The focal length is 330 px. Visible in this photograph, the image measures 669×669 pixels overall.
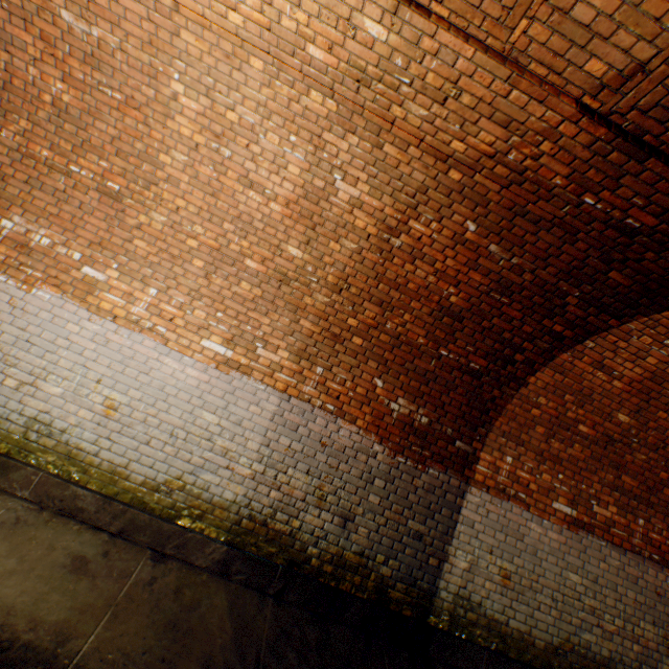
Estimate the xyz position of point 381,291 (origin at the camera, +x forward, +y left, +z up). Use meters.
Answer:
(4.23, -0.59, 0.55)

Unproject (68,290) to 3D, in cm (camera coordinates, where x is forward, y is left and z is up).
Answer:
(377, 300, 50)

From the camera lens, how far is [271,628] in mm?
3029

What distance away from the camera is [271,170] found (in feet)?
12.4

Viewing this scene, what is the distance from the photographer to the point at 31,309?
3645mm

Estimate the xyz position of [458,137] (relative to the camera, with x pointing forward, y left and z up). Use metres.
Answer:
(2.97, -1.10, 1.75)

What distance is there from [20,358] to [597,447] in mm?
7202

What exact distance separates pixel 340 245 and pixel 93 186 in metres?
2.98

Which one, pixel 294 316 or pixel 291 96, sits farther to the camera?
pixel 294 316

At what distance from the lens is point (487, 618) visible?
3.91 m

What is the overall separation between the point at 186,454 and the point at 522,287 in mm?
4309

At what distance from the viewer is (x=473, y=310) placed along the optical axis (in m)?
4.25

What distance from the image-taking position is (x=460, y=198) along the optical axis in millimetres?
3543

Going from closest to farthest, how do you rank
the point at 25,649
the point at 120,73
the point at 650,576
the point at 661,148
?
the point at 25,649 → the point at 661,148 → the point at 120,73 → the point at 650,576

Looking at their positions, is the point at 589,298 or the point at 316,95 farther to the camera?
the point at 589,298

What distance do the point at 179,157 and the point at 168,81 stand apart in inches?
27.8

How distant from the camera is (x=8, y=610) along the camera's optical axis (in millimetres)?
2236

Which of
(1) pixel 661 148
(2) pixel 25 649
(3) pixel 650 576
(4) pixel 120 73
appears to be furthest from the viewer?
(3) pixel 650 576

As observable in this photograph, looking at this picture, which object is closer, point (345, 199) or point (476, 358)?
point (345, 199)

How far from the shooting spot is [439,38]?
2408 mm

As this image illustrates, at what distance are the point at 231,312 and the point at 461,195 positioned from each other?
115 inches

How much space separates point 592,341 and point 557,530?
252 cm

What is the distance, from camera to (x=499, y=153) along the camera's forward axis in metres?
2.96
